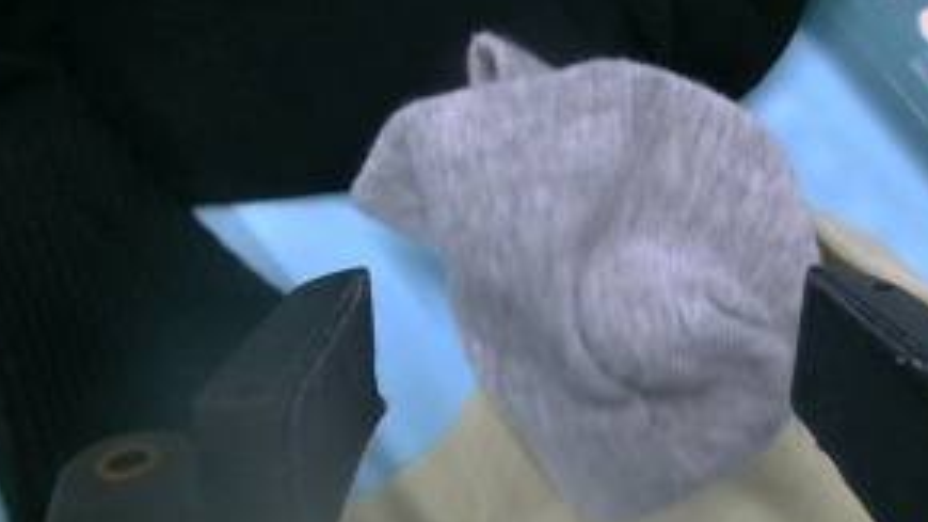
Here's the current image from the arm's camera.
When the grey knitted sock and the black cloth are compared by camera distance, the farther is the black cloth.
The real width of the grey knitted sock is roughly 62 mm.
